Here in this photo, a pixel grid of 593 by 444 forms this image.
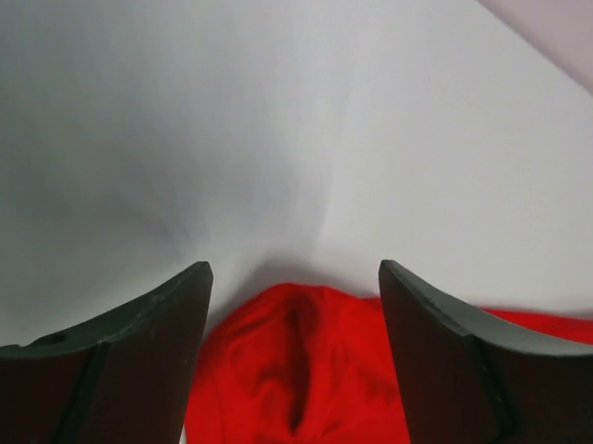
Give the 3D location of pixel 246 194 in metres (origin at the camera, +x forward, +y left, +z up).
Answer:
(0.164, 0.022, 0.012)

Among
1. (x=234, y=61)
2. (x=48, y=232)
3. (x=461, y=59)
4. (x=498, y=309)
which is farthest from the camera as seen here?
(x=498, y=309)

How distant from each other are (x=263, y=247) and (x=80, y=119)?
8.9cm

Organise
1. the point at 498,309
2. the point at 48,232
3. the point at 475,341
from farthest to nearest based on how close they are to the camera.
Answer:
1. the point at 498,309
2. the point at 48,232
3. the point at 475,341

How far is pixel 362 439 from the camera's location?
21.1 centimetres

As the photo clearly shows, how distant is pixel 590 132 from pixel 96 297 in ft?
1.312

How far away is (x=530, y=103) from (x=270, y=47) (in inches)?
8.34

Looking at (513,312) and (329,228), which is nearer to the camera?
(329,228)

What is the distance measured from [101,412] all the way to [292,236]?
0.397ft

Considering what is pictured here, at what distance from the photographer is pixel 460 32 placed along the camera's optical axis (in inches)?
8.58

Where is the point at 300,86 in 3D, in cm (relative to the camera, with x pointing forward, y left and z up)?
(17.0, -0.2, 6.3)

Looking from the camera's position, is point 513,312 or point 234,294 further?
point 513,312

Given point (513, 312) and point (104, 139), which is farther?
point (513, 312)

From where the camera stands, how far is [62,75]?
0.404 feet

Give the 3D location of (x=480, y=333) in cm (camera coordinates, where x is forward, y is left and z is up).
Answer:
(7.4, -3.8, -2.3)

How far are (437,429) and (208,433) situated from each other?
0.380 ft

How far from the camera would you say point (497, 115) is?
248mm

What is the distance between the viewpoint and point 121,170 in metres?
0.137

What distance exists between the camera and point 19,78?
118 mm

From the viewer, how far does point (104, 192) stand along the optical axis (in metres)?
0.135

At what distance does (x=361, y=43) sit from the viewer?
18.4 cm

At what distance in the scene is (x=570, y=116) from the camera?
0.979ft

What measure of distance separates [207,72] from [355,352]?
0.505 ft
